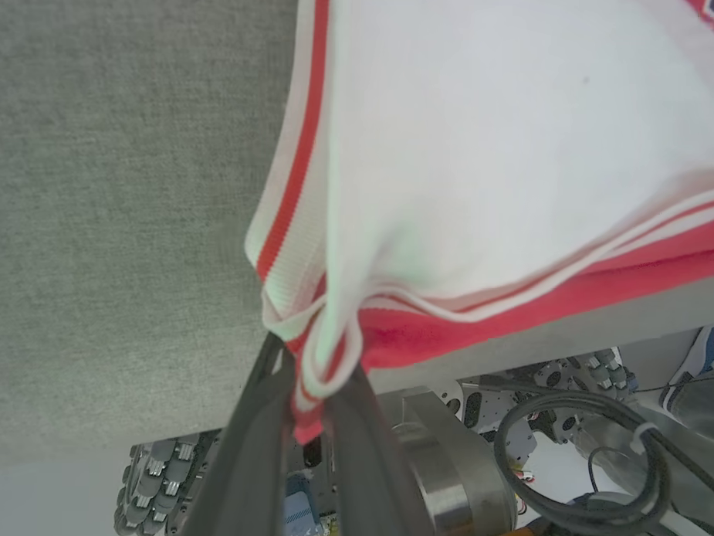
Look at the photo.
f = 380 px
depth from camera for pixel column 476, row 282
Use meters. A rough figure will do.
Roughly 0.15m.
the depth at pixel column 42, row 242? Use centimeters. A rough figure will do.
Roughly 10cm.
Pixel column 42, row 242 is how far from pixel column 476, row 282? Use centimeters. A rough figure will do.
Roughly 15cm.
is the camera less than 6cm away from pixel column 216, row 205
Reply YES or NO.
NO.
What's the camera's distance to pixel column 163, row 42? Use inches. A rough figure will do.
Roughly 4in.
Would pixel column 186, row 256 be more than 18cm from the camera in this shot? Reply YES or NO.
NO.
